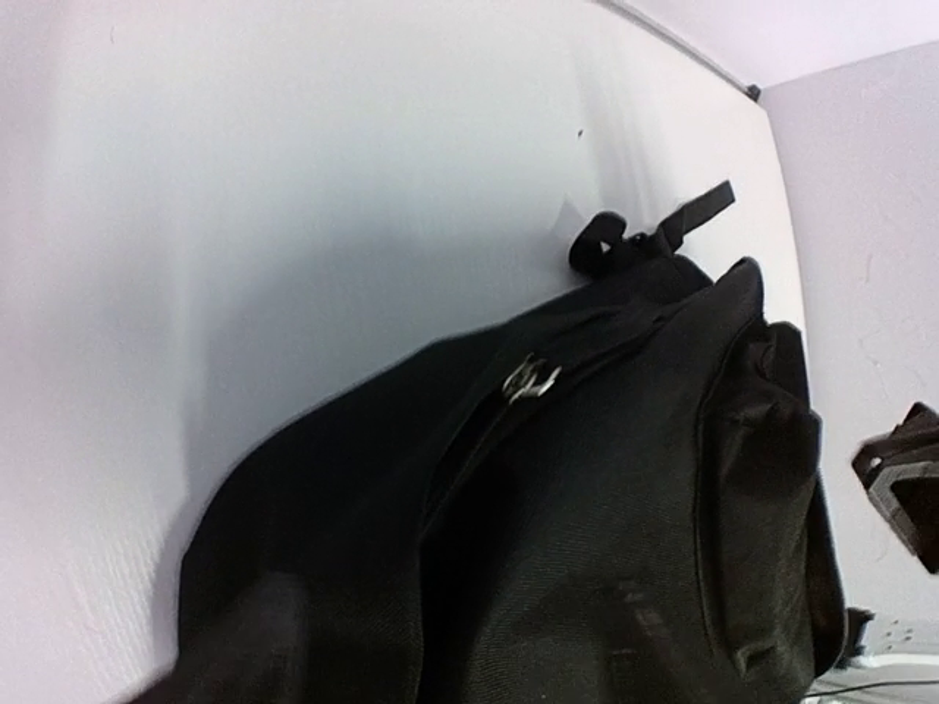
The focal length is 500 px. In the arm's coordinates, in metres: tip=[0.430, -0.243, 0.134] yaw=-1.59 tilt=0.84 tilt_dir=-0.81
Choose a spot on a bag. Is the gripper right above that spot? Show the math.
Bag: at (565, 509)
Where the gripper would land: (413, 573)
Offset right in the image ~ 0.045 m
Offset up in the image ~ 0.010 m
Image right, in the arm's axes = (cos(yaw), sin(yaw)) = (cos(-1.59), sin(-1.59)) = (-0.019, -1.000)
Image up, in the arm's axes = (-sin(yaw), cos(yaw)) = (1.000, -0.019)
Move = offset right * image right + offset up * image up = 0.045 * (-0.019, -1.000) + 0.010 * (1.000, -0.019) = (0.009, -0.045) m
Goal = tip + move = (0.430, -0.243) + (0.009, -0.045) = (0.439, -0.288) m
Length of the move = sqrt(0.009**2 + (-0.045)**2) = 0.046 m
Lined up (within 0.02 m)? 0.046 >= 0.02, so no
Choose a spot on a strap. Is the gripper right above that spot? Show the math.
Strap: at (602, 253)
Where the gripper would land: (413, 573)
Offset right in the image ~ 0.183 m
Offset up in the image ~ 0.128 m
Image right, in the arm's axes = (cos(yaw), sin(yaw)) = (cos(-1.59), sin(-1.59)) = (-0.019, -1.000)
Image up, in the arm's axes = (-sin(yaw), cos(yaw)) = (1.000, -0.019)
Move = offset right * image right + offset up * image up = 0.183 * (-0.019, -1.000) + 0.128 * (1.000, -0.019) = (0.125, -0.185) m
Goal = tip + move = (0.430, -0.243) + (0.125, -0.185) = (0.555, -0.428) m
Length of the move = sqrt(0.125**2 + (-0.185)**2) = 0.223 m
Lined up (within 0.02 m)? 0.223 >= 0.02, so no
